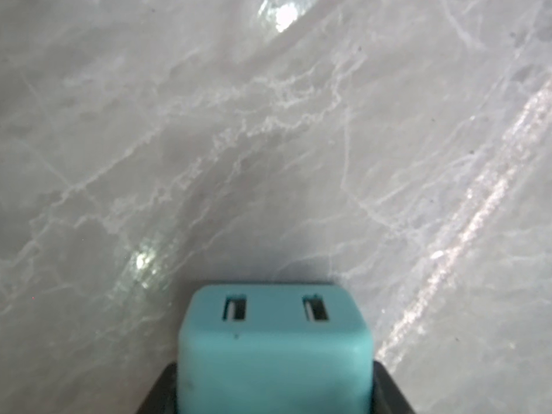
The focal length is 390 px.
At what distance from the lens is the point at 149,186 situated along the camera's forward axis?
0.098 meters

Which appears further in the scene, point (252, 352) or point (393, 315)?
point (393, 315)

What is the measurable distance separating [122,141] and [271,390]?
62mm

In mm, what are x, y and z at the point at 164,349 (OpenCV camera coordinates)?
(-30, 35, 108)

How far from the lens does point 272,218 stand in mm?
101

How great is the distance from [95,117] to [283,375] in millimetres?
69

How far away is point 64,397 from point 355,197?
3.61 inches

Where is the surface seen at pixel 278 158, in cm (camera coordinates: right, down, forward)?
(0.0, -1.2, 9.7)

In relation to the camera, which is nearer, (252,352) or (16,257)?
(252,352)

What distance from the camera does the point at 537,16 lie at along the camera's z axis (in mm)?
91

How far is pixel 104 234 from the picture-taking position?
10.0 cm

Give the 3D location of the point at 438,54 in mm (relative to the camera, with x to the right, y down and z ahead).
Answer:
(40, -35, 92)

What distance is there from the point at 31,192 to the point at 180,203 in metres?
0.036

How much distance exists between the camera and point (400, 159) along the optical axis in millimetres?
98

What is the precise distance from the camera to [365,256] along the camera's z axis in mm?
104

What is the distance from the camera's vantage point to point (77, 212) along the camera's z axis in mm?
99

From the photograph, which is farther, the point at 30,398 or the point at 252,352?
the point at 30,398

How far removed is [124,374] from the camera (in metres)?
0.110

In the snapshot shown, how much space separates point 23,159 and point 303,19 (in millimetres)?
75

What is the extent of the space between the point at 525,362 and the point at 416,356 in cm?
3.1

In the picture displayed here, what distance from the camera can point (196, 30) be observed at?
0.293ft
